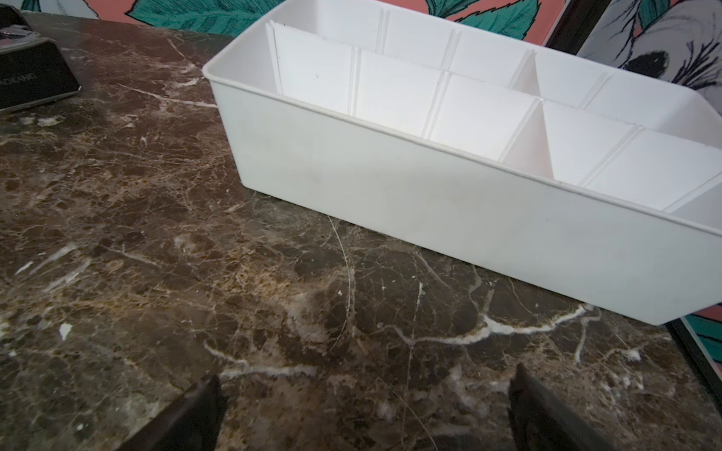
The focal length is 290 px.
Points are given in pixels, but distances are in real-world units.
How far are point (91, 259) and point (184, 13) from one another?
33.0 centimetres

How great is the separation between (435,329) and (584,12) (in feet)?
1.41

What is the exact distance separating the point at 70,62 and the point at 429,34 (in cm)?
34.2

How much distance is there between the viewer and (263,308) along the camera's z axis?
0.539ft

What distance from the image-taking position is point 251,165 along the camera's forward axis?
0.616 ft

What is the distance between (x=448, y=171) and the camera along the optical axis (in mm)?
147

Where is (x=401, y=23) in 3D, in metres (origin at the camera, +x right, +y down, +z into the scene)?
(0.036, -0.163, 0.245)

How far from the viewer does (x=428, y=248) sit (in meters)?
0.20

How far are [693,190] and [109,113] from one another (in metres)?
0.45

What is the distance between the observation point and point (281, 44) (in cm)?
19.9

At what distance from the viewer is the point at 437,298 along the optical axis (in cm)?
17.9

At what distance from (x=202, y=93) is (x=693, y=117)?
41.0 cm

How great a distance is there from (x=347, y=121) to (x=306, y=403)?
0.432ft

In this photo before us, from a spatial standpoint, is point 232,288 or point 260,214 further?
point 260,214

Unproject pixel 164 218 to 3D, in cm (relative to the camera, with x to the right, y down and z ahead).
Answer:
(-13.0, -0.4, 19.1)

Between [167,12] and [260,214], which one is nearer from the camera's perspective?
[260,214]

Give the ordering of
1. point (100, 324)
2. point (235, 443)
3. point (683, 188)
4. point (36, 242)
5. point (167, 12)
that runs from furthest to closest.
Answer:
point (167, 12) > point (683, 188) > point (36, 242) > point (100, 324) > point (235, 443)

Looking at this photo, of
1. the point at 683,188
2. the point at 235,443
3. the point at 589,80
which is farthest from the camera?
the point at 589,80

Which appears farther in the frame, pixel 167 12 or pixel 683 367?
pixel 167 12

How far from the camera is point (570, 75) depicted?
0.759ft

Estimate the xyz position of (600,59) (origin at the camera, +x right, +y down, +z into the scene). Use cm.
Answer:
(30.3, -19.6, 35.6)

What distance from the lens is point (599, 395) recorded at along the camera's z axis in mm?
157

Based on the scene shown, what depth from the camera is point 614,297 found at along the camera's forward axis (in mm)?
177
